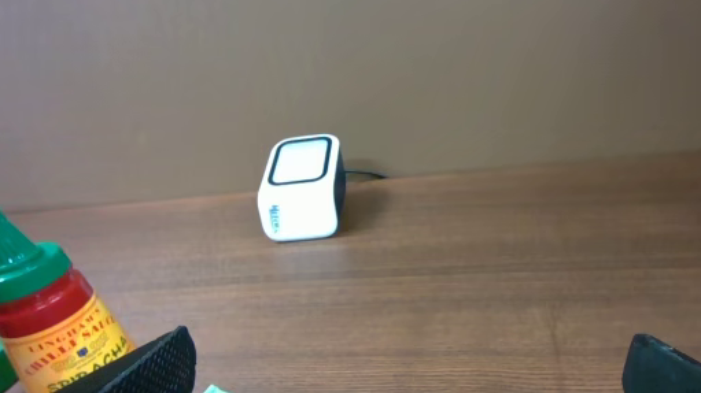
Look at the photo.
[request] How far left or right of the fingertips is the bottle seen at (55, 325)? Give it in mm.
[reply] left 187 millimeters
